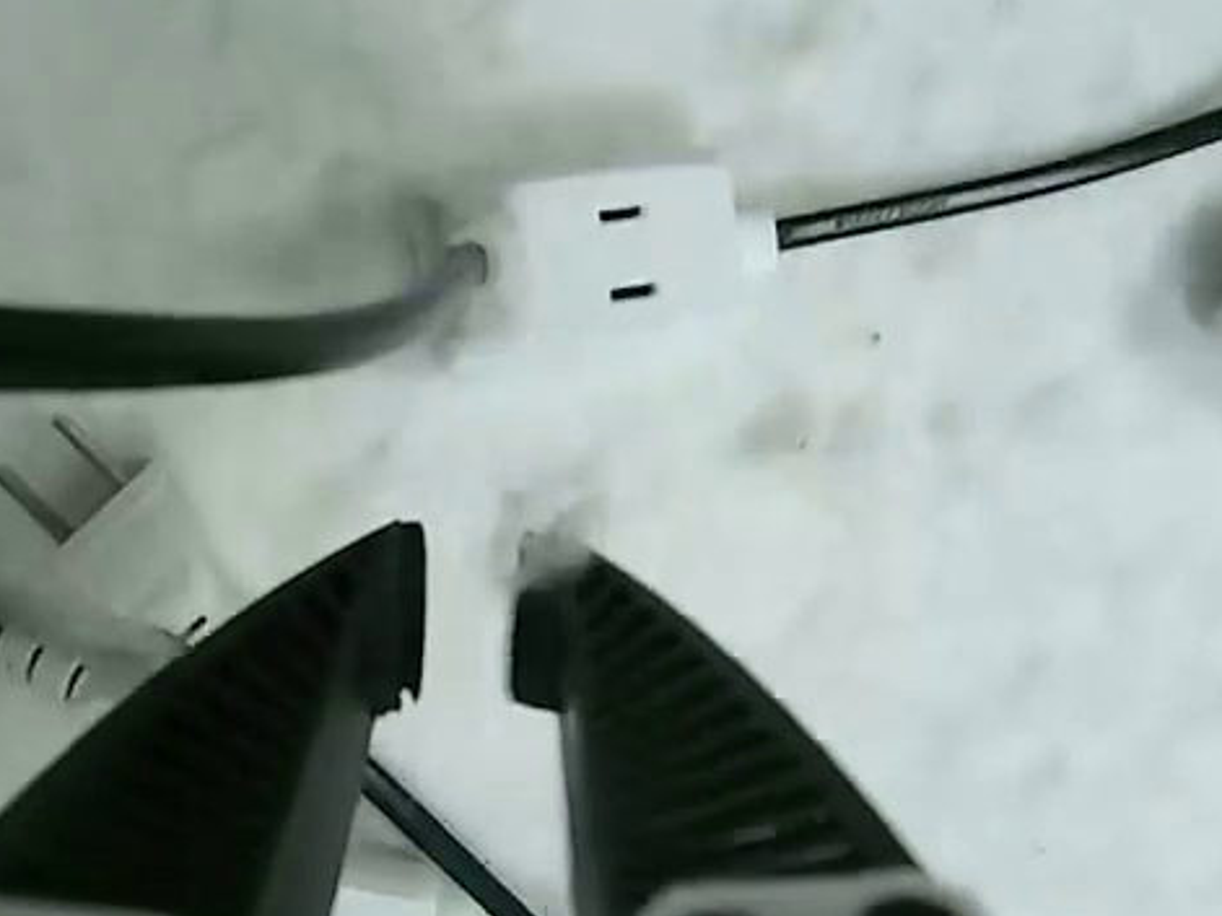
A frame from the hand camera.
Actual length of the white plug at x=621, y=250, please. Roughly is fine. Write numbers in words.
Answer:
five centimetres
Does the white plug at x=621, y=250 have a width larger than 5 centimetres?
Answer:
no
